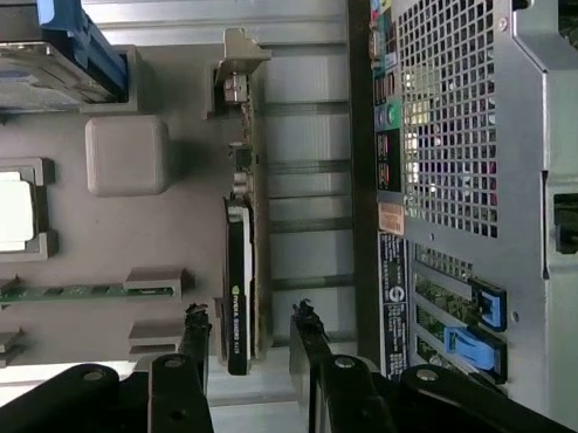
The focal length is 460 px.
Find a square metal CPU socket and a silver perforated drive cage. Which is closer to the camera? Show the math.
Square metal CPU socket: pixel (5, 220), depth ≈ 28.6 cm
Silver perforated drive cage: pixel (496, 89), depth ≈ 17.0 cm
Depths: 17.0 < 28.6
Closer: silver perforated drive cage
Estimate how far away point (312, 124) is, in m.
0.313
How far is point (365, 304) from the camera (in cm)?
30.6
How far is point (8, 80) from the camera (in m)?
0.197
